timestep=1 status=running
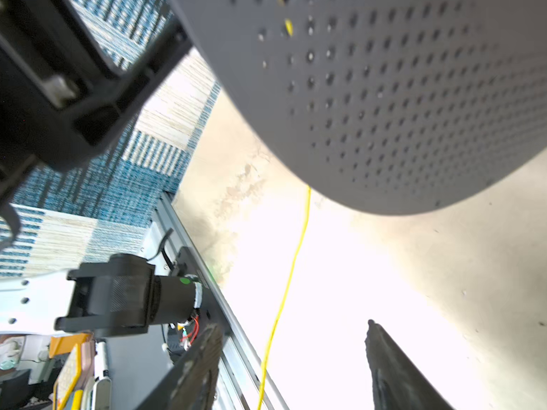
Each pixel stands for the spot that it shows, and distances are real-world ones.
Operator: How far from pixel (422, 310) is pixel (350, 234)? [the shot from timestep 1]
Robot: 82 mm.
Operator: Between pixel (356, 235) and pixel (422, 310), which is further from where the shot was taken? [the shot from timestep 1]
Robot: Pixel (356, 235).
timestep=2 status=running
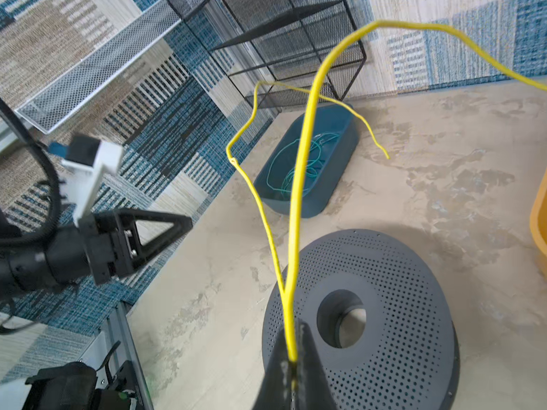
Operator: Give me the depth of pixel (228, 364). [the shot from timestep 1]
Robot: 304 mm.
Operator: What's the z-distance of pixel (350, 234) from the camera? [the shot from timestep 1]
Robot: 225 mm.
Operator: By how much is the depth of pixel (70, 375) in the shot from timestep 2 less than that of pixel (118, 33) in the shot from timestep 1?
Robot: 92 mm.
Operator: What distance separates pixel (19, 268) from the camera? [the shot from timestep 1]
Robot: 532 mm.
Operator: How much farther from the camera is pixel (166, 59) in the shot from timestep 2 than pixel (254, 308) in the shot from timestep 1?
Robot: 361 mm.
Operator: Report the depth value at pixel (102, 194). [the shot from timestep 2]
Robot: 630 mm.
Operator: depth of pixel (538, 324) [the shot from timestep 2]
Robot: 198 mm.
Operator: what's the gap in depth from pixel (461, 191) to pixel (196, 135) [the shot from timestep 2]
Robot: 432 mm.
